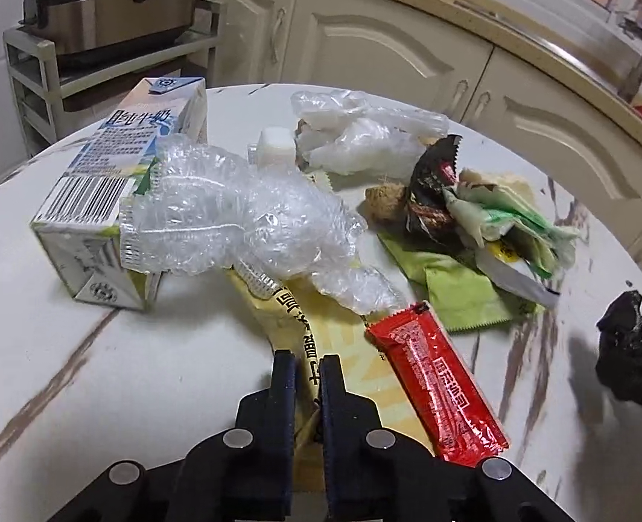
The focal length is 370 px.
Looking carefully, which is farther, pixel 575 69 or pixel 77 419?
pixel 575 69

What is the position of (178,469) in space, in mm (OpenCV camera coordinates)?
(-30, 45, 71)

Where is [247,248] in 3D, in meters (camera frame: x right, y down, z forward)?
(-0.028, -0.005, 0.145)

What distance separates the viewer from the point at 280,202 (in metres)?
0.151

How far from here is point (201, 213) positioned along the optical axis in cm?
13.9

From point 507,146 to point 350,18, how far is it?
1.273ft

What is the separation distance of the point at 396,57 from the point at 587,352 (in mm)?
638

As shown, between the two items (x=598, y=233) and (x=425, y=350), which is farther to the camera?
(x=598, y=233)

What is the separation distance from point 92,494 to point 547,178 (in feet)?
1.415

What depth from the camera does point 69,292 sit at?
148 millimetres

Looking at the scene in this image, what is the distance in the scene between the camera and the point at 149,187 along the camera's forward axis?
5.53 inches

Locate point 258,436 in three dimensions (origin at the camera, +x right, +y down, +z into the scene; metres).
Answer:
(-0.014, 0.040, 0.081)

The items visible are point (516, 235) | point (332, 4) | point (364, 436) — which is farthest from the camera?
point (332, 4)

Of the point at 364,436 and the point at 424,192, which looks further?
the point at 424,192

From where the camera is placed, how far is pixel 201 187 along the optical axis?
141mm

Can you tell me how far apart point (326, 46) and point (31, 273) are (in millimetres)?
739

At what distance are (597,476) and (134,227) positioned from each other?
0.838 feet

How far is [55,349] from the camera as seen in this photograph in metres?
0.134

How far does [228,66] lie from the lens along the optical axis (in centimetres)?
87.1

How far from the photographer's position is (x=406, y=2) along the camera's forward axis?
0.569 m

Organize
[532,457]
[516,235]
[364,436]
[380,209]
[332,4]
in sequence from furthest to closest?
[332,4]
[380,209]
[516,235]
[532,457]
[364,436]

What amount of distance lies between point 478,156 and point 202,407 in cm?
31.6

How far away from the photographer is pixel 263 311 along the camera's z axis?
0.483 feet
